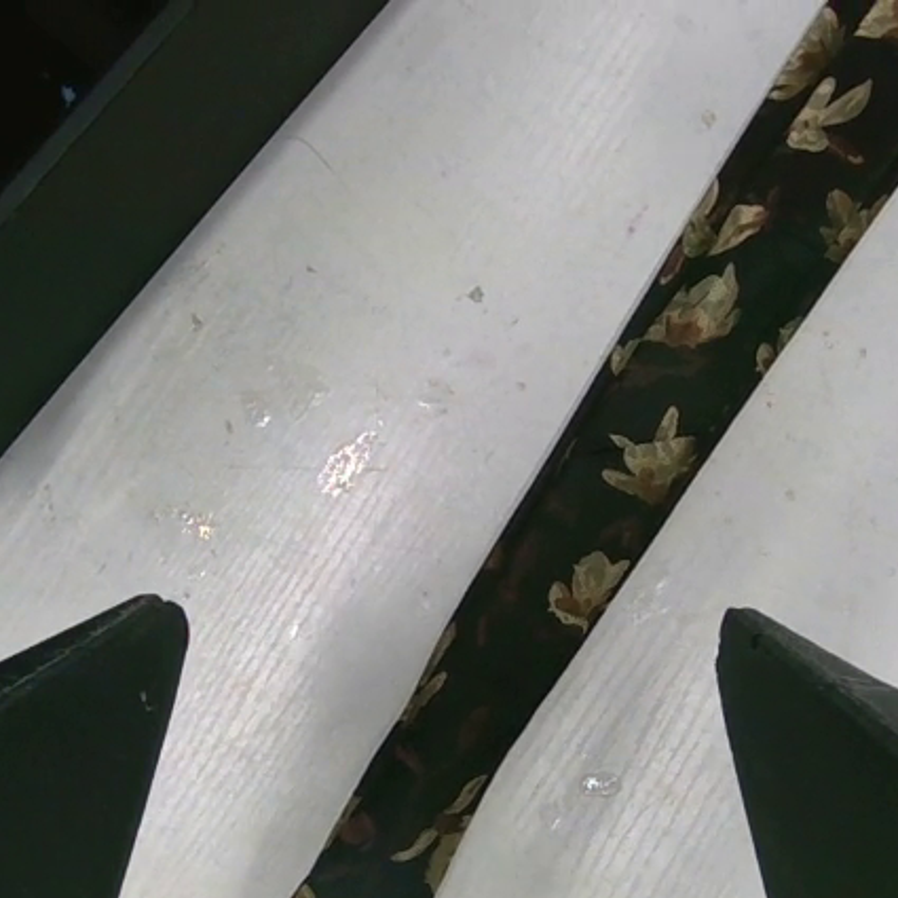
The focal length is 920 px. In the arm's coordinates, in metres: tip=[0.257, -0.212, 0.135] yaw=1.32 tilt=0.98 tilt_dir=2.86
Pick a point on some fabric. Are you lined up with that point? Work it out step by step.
Fabric: at (888, 53)
Where the gripper would land if lowered vertically: (446, 614)
Gap right in the picture ≈ 0.139 m
Gap up in the picture ≈ 0.179 m
Picture right, in the arm's axes = (cos(yaw), sin(yaw)) = (cos(1.32), sin(1.32)) = (0.248, 0.969)
Picture up, in the arm's axes = (-sin(yaw), cos(yaw)) = (-0.969, 0.248)
Move = gap right · picture right + gap up · picture up = 0.139 · (0.248, 0.969) + 0.179 · (-0.969, 0.248) = (-0.139, 0.179) m
Target = tip + move = (0.257, -0.212) + (-0.139, 0.179) = (0.118, -0.033) m
Length of the move = √((-0.139)² + 0.179²) = 0.227 m
Lined up (within 0.02 m)? 0.227 ≥ 0.02, so no
